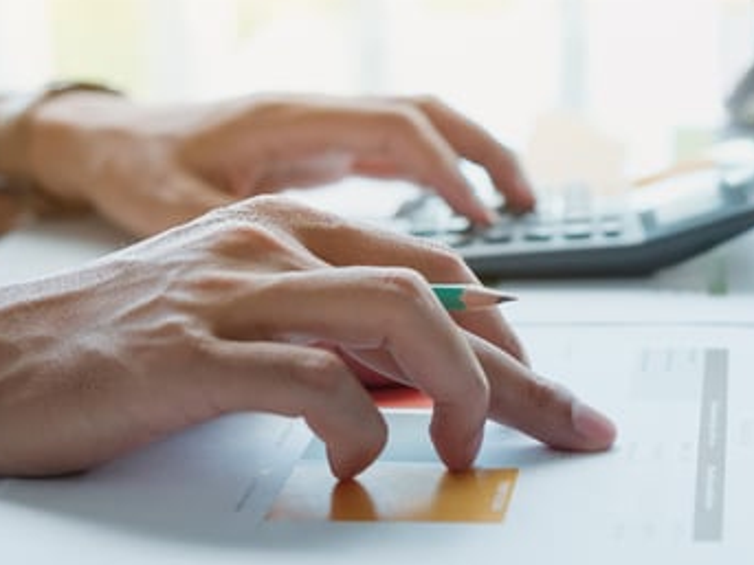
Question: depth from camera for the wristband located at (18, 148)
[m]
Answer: 1.25

